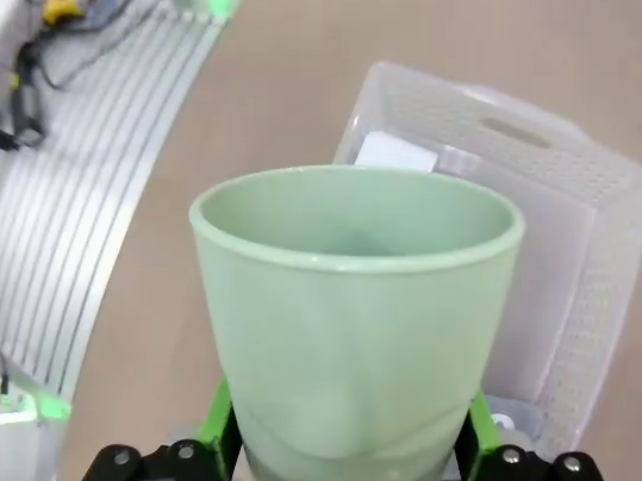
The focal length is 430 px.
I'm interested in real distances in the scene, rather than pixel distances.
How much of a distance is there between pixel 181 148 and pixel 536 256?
1.045 feet

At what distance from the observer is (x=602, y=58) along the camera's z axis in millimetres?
323

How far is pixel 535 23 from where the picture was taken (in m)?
0.339

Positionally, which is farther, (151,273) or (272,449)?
(151,273)

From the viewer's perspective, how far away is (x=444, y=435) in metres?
0.095

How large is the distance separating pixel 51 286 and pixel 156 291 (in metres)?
0.307

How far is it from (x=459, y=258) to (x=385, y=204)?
6.4 cm

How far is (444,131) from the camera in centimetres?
31.4

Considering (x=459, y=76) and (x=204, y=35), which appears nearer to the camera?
(x=459, y=76)

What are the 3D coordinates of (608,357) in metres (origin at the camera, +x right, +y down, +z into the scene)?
(0.178, 0.071, 0.218)

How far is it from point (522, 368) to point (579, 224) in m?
0.124

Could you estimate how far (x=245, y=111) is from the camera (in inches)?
14.60

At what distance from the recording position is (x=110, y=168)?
0.554m

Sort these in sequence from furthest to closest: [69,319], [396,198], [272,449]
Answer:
[69,319] → [396,198] → [272,449]

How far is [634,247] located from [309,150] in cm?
26.0

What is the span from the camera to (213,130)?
37.3 cm

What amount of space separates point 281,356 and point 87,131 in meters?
0.631

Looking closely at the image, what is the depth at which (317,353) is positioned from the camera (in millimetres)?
77

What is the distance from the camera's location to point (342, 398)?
0.264ft

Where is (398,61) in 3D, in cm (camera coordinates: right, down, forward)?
(6.8, -15.9, 35.4)

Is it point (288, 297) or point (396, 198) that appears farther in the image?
point (396, 198)

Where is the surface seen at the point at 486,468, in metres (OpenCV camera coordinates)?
(0.040, 0.055, 0.088)

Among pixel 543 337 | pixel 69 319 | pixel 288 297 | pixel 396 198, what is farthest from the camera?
pixel 69 319
